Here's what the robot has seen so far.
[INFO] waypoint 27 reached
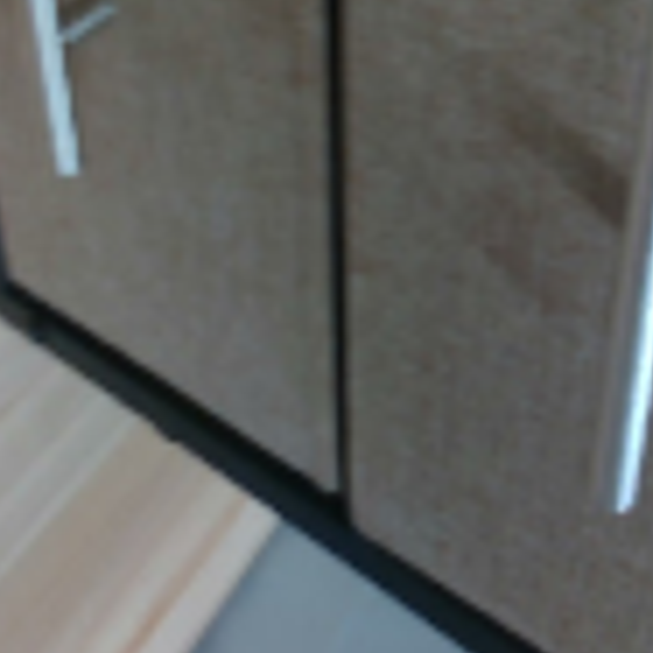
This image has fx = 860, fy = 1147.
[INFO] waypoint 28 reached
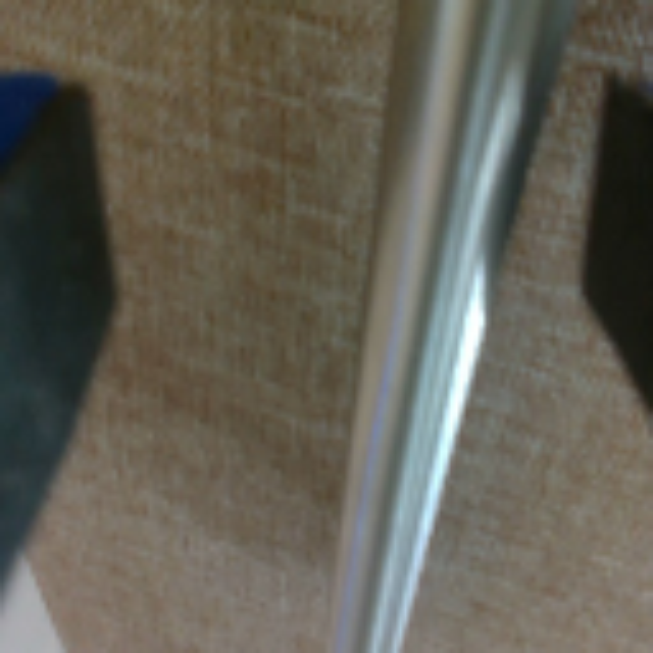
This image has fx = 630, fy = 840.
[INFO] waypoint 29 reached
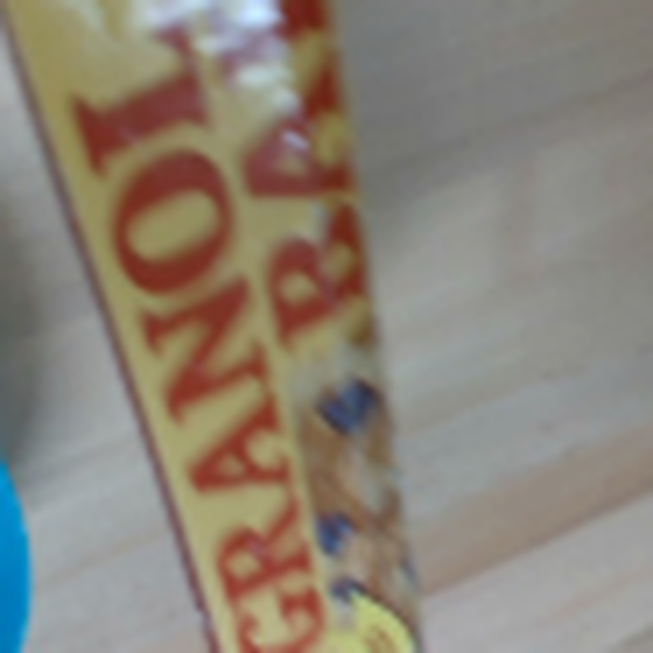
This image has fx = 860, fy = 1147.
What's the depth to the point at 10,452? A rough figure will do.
10 inches
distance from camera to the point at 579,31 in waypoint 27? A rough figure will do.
9 inches
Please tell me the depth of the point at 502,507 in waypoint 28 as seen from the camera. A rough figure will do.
5 inches
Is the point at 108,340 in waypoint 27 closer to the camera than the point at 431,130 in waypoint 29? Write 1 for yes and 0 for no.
0
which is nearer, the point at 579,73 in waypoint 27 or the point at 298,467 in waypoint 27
the point at 579,73 in waypoint 27
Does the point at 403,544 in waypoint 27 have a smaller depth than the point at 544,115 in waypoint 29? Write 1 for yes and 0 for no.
0
